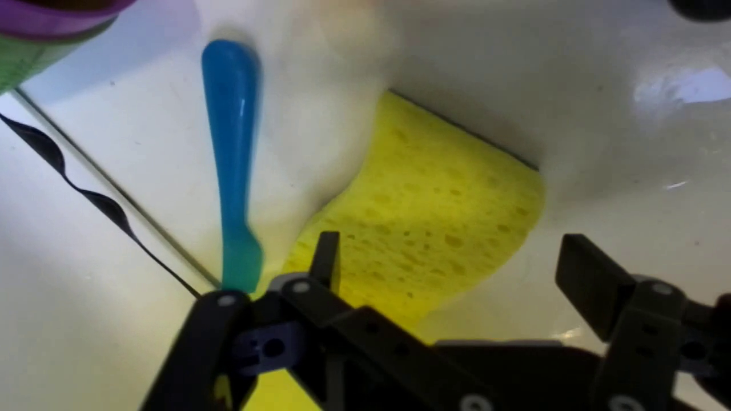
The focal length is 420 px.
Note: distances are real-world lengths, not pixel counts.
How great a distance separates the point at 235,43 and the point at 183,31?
0.023 metres

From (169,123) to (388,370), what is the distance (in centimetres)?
16.3

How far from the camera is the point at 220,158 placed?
194 millimetres

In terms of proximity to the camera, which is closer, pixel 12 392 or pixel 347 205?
pixel 347 205

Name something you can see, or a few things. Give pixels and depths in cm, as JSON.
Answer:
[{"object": "blue utensil", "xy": [231, 160], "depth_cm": 19.3}, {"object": "sponge", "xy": [429, 210], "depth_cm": 16.2}]

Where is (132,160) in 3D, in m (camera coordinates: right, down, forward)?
(-0.118, -0.023, 0.209)

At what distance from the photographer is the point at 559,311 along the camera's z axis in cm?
20.4

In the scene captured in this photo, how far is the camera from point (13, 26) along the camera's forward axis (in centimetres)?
11.3

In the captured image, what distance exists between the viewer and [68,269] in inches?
9.80

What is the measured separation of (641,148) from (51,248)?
30.0cm

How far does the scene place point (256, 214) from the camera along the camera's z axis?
212mm

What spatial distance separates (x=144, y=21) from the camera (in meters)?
0.168

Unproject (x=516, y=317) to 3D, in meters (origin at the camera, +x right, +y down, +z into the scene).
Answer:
(0.075, 0.056, 0.212)

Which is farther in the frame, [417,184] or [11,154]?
[11,154]

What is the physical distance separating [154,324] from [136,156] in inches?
4.81

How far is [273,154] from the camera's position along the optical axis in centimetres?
19.0

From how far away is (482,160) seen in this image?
152mm

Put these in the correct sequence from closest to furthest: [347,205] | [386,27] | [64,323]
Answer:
[386,27] < [347,205] < [64,323]
